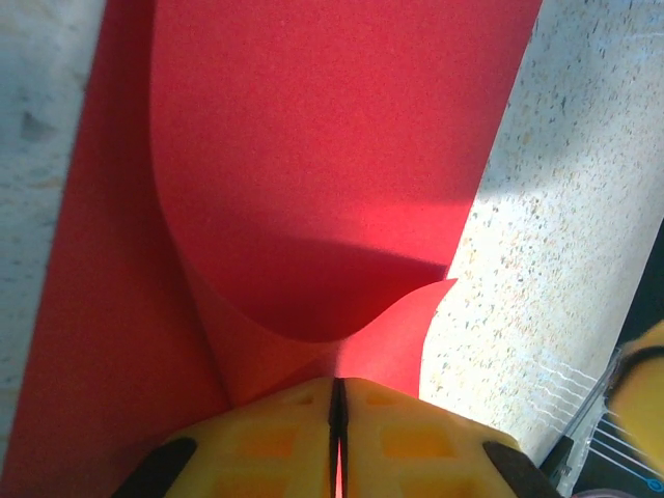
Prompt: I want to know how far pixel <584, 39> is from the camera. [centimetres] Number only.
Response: 13.5

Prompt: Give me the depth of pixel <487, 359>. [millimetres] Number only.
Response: 166

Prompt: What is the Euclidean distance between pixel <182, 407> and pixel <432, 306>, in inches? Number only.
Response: 2.8

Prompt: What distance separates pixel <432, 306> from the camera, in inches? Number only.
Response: 4.5

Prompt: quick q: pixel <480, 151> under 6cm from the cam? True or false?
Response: false

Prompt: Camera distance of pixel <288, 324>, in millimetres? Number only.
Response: 79

